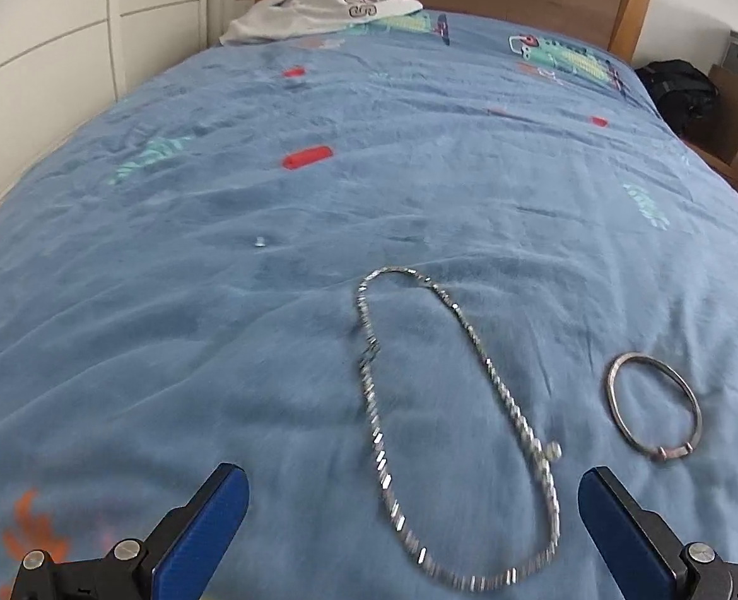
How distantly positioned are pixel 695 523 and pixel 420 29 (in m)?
1.225

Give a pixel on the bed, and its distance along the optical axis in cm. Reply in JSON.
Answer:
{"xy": [152, 303], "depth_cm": 19.5}

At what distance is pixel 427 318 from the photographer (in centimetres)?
19.3

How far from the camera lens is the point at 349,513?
0.129m

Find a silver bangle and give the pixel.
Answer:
(655, 408)

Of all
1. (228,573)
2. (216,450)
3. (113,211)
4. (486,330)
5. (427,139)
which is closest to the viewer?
(228,573)

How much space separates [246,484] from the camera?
0.339ft

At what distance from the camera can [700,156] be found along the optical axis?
106.4cm

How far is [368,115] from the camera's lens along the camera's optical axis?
0.399 meters

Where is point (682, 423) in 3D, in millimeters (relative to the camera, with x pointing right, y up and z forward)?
(171, -62, 154)

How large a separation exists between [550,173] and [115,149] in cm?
49.1

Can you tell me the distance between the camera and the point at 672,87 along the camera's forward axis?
0.994 metres

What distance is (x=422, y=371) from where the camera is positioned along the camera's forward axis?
0.172 m

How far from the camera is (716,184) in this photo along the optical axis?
1.627 feet

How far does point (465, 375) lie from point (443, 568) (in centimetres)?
8.6

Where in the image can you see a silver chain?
(455, 430)

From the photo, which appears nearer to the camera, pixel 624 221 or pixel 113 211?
pixel 113 211

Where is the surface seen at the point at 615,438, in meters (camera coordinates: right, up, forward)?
(0.117, -0.064, 0.150)

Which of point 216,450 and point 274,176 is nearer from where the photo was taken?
point 216,450

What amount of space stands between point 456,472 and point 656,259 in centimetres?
25.4
